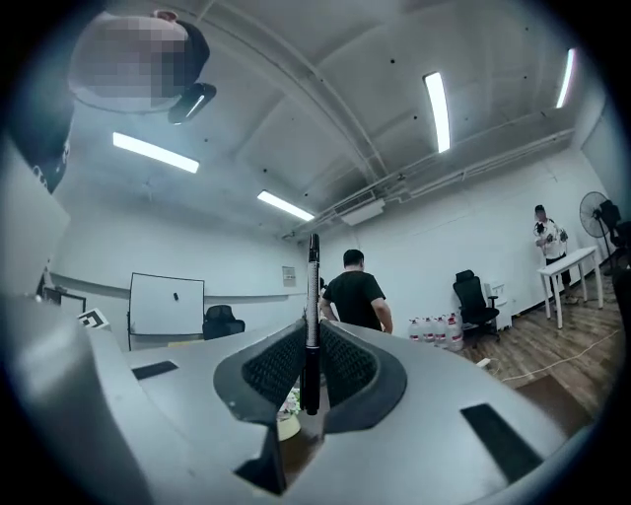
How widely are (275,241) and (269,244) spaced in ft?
0.752

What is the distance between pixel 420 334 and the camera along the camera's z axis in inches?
83.73

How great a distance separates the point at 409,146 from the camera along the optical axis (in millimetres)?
2308

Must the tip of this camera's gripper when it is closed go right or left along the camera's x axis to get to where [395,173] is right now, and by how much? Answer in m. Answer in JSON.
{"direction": "right", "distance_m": 1.370}

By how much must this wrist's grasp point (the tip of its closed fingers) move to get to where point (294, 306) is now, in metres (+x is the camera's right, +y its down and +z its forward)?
(-0.531, 1.462, 3.723)

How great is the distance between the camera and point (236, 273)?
2963mm

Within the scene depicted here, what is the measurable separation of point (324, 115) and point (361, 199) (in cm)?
167.9

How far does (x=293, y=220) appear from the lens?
402.7cm

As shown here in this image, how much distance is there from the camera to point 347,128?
1980 millimetres

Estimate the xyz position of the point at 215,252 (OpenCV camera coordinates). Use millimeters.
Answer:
(-2048, 67, 2757)

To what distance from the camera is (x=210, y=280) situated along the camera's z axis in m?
2.528

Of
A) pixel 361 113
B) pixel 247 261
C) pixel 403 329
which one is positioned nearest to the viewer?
pixel 361 113

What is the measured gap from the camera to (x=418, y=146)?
2.288 metres

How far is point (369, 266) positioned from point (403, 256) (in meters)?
0.805

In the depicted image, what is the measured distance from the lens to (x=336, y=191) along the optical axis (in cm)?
333.6

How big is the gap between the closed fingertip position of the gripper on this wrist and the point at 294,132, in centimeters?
260.8

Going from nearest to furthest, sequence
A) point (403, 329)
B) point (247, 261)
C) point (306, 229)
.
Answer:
1. point (403, 329)
2. point (247, 261)
3. point (306, 229)

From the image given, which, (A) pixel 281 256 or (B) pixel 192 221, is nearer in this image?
(B) pixel 192 221

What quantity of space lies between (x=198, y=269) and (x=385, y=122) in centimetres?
425.4

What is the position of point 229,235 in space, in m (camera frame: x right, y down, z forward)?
(-1.921, -0.328, 3.090)

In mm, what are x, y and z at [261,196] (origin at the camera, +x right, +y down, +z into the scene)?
(-834, -841, 2219)

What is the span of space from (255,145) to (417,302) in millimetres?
4004

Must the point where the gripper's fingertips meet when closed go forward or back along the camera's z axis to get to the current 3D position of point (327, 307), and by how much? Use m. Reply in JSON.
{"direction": "forward", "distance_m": 1.264}

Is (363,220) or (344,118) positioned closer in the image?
(344,118)

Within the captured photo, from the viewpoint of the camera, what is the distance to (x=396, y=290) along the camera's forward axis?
2.804 meters

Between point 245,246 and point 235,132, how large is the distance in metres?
2.350

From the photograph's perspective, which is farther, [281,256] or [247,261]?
[281,256]
